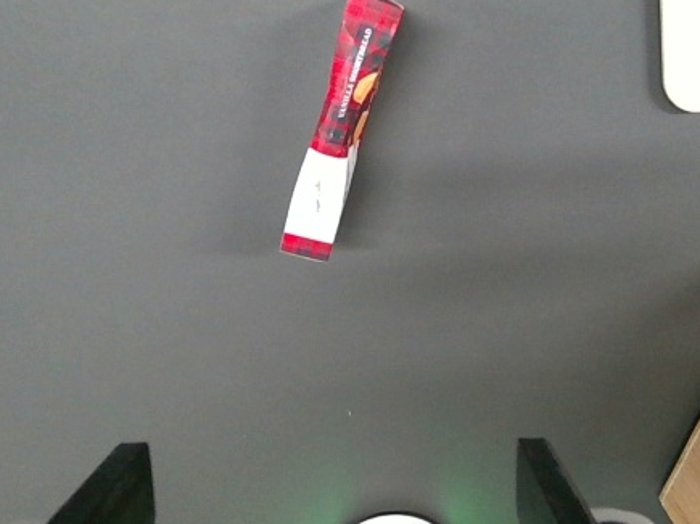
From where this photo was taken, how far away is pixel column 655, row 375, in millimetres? Pixel column 655, row 375 sits about 671 mm away.
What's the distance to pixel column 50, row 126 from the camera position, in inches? Estimated at 22.9 in.
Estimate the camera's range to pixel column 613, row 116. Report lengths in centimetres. It's roughly 56.8 cm from the lens.
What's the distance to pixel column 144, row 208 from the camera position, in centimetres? It's roughly 61.1 cm from the lens.
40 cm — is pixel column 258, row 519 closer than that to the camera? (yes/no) no
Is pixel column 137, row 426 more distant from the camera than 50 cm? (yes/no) yes
